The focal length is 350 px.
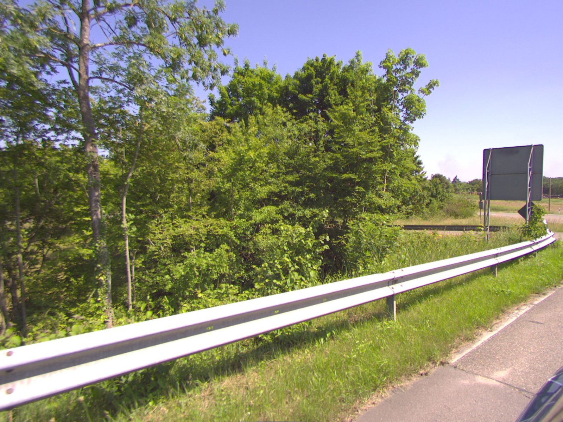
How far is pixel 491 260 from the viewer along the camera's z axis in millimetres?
6664

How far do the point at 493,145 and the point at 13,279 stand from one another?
1633 cm

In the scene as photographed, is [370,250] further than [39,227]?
Yes

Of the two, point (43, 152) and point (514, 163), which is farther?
point (514, 163)

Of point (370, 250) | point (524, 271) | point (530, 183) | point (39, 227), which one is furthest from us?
point (530, 183)

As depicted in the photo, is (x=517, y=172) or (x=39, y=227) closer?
(x=39, y=227)

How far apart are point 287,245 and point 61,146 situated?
512cm

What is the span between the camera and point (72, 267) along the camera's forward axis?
334 inches

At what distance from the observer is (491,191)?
14.1 meters

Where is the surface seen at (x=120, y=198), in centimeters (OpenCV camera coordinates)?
(-385, -28, 833)

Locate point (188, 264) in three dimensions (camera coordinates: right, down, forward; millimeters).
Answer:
(-2157, 1204, 8074)

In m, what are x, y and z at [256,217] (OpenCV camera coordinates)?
(-0.74, 0.19, 10.20)

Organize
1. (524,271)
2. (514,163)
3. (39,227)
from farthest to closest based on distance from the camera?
(514,163) > (39,227) > (524,271)

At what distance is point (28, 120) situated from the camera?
7.49 metres

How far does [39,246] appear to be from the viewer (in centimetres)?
873

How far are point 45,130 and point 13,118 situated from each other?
187 centimetres

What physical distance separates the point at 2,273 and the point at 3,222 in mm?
1191

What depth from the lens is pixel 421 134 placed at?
14934 millimetres

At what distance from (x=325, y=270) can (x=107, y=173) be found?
32.7ft

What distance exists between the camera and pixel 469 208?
5546cm

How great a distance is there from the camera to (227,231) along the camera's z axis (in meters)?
10.1

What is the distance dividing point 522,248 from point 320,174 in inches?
276

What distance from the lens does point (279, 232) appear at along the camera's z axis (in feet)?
39.6
